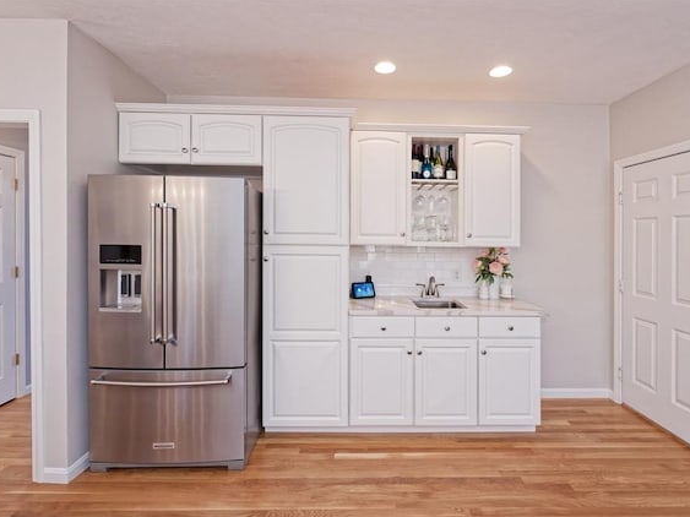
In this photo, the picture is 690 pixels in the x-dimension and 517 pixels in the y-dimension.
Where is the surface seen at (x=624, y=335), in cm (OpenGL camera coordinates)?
(233, -64, -373)

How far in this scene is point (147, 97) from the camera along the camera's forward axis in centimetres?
357

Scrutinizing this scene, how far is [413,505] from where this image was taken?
2389mm

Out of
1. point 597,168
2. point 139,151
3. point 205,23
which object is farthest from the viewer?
point 597,168

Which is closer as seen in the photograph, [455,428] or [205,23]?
[205,23]

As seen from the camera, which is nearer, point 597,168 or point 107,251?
point 107,251

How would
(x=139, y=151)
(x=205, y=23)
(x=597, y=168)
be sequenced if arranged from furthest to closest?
(x=597, y=168) > (x=139, y=151) > (x=205, y=23)

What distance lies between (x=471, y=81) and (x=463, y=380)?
222cm

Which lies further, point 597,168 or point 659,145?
point 597,168

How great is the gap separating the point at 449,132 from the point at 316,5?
1.51 m

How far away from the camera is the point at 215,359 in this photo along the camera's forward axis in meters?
2.76

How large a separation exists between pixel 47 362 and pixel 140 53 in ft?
6.61

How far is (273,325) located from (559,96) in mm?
2965

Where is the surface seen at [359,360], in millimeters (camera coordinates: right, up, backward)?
(105, -717, -3195)

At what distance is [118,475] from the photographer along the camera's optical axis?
271cm

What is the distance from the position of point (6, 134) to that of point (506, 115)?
4227 millimetres

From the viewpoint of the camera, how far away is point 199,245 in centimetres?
273

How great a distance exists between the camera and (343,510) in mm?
2349

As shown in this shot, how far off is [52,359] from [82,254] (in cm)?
62

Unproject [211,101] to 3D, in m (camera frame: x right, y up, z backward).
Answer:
(-1.13, 1.33, -3.90)

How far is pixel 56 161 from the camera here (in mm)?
2601

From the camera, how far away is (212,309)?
9.03ft

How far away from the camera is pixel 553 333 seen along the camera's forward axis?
3.96 meters
